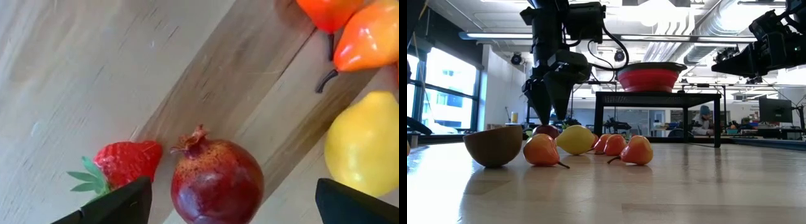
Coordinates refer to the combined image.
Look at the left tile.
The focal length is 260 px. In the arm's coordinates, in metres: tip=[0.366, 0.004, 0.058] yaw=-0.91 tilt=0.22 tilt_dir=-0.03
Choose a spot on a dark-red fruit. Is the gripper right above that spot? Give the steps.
Dark-red fruit: at (217, 186)
Spot straight below the gripper: (230, 187)
Offset right in the image ≈ -0.006 m
Offset up in the image ≈ 0.001 m
Image right, in the arm's axes = (cos(yaw), sin(yaw)) = (cos(-0.91), sin(-0.91)) = (0.614, -0.790)
Image up, in the arm's axes = (-sin(yaw), cos(yaw)) = (0.790, 0.614)
Move = offset right * image right + offset up * image up = -0.006 * (0.614, -0.790) + 0.001 * (0.790, 0.614) = (-0.003, 0.005) m
Goal = tip + move = (0.366, 0.004) + (-0.003, 0.005) = (0.363, 0.009) m
Distance to move = sqrt((-0.003)^2 + 0.005^2) = 0.006 m
Lined up (within 0.02 m)? 0.006 < 0.02, so yes
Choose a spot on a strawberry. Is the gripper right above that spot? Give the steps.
Strawberry: at (118, 165)
Spot straight below the gripper: (230, 187)
Offset right in the image ≈ -0.051 m
Offset up in the image ≈ 0.008 m
Image right, in the arm's axes = (cos(yaw), sin(yaw)) = (cos(-0.91), sin(-0.91)) = (0.614, -0.790)
Image up, in the arm's axes = (-sin(yaw), cos(yaw)) = (0.790, 0.614)
Move = offset right * image right + offset up * image up = -0.051 * (0.614, -0.790) + 0.008 * (0.790, 0.614) = (-0.025, 0.045) m
Goal = tip + move = (0.366, 0.004) + (-0.025, 0.045) = (0.341, 0.049) m
Distance to move = sqrt((-0.025)^2 + 0.045^2) = 0.051 m
Lined up (within 0.02 m)? 0.051 >= 0.02, so no
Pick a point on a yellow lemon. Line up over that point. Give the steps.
Yellow lemon: at (371, 145)
Spot straight below the gripper: (230, 187)
Offset right in the image ≈ 0.069 m
Offset up in the image ≈ 0.017 m
Image right, in the arm's axes = (cos(yaw), sin(yaw)) = (cos(-0.91), sin(-0.91)) = (0.614, -0.790)
Image up, in the arm's axes = (-sin(yaw), cos(yaw)) = (0.790, 0.614)
Move = offset right * image right + offset up * image up = 0.069 * (0.614, -0.790) + 0.017 * (0.790, 0.614) = (0.056, -0.044) m
Goal = tip + move = (0.366, 0.004) + (0.056, -0.044) = (0.422, -0.040) m
Distance to move = sqrt(0.056^2 + (-0.044)^2) = 0.071 m
Lined up to begin with (within 0.02 m)? 0.071 >= 0.02, so no
